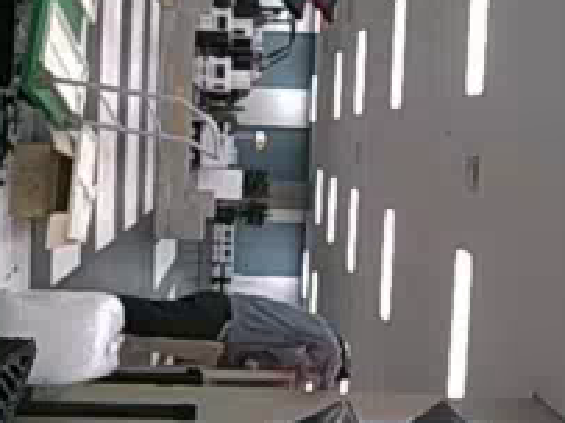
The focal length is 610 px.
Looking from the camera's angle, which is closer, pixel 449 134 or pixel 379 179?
pixel 449 134

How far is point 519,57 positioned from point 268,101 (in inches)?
364.09

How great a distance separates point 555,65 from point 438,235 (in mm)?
2211

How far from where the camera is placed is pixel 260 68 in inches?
456.61

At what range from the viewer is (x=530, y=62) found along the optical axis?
3664mm

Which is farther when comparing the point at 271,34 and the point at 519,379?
the point at 271,34

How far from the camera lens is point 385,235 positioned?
23.539 ft

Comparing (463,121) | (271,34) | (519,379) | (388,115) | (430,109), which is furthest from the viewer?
(271,34)

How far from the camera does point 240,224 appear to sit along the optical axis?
1303.6 centimetres

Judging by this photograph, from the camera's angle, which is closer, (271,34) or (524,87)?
(524,87)

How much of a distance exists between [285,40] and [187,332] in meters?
10.70

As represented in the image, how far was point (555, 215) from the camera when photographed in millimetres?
3326

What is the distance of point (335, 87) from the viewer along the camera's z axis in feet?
36.16

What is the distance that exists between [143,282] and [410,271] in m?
2.77

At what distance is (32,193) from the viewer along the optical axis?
271.3 centimetres

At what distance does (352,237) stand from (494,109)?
514.6cm

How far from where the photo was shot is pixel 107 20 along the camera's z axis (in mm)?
4170

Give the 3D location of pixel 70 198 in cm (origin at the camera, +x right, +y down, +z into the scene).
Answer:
(-104.3, -6.4, 294.1)

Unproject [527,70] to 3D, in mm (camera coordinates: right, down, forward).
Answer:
(1500, -868, 3689)

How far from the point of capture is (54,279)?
3.38 meters

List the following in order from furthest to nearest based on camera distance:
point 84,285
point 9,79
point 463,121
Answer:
point 463,121, point 84,285, point 9,79

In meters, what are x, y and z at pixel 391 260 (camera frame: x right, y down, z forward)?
(1.227, 0.542, 6.997)

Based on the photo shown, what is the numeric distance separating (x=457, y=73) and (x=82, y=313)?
3658mm
